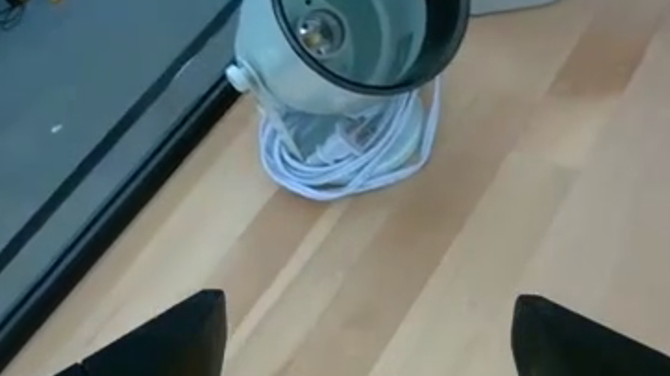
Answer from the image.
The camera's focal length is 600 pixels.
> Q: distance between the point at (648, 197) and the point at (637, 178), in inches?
roughly 0.6 inches
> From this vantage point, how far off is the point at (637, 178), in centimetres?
Maybe 37.9 centimetres.
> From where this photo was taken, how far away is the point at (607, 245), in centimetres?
I'd estimate 35.8 centimetres.
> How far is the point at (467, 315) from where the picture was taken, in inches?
The camera is 14.0 inches from the point at (467, 315).
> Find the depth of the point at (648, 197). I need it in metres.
That's 0.369 metres.
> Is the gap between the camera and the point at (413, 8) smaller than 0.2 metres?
No
